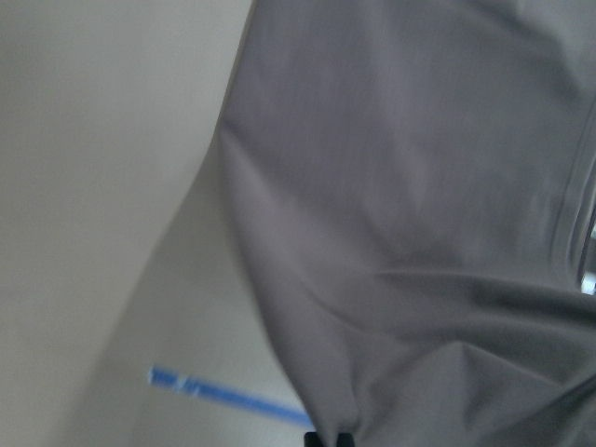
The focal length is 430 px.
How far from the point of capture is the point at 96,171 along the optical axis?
10.94 inches

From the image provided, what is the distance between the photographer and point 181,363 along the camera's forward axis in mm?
300

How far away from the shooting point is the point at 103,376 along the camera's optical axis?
286mm

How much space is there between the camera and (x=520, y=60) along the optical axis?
1.223 feet

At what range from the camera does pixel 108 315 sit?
284 millimetres

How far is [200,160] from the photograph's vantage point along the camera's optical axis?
297 millimetres

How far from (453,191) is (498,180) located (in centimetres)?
4.6

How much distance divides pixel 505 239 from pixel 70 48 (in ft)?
1.184

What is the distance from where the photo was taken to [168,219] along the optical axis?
29.2cm

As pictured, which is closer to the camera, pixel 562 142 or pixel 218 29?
pixel 218 29

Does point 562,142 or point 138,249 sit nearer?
point 138,249

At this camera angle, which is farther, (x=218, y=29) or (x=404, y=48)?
(x=404, y=48)

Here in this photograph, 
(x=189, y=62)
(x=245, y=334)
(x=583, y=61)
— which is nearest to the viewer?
(x=189, y=62)

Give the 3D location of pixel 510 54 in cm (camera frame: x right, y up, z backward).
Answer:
(18.1, 14.7, -36.9)

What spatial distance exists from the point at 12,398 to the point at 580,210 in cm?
47.0

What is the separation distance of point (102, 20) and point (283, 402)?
0.955 ft

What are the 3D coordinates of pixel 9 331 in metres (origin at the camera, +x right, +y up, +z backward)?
(-0.179, -0.065, -0.267)

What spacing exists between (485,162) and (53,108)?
329mm

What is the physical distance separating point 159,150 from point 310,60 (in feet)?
0.416

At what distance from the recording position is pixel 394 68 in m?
0.336

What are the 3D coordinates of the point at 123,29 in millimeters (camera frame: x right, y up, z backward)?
(-113, 127, -279)

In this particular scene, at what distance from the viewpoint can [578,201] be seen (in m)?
0.394

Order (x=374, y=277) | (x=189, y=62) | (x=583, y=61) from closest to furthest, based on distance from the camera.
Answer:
(x=189, y=62)
(x=374, y=277)
(x=583, y=61)
